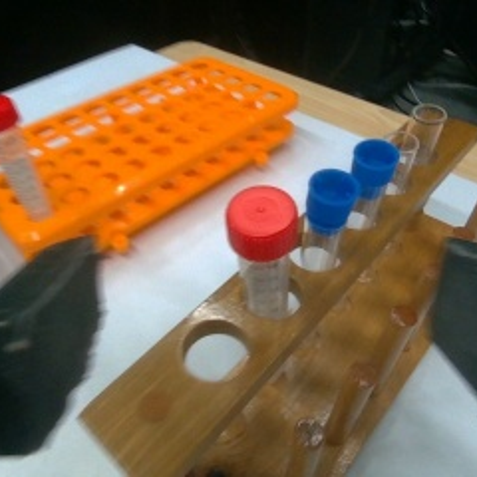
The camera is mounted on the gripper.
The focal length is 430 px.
### Need the blue cap at [332, 185]'s length.
0.021 metres

### In the real world, how wide is the red cap at [261, 213]?
0.019 metres

### Camera distance of the orange rack?
0.303 metres

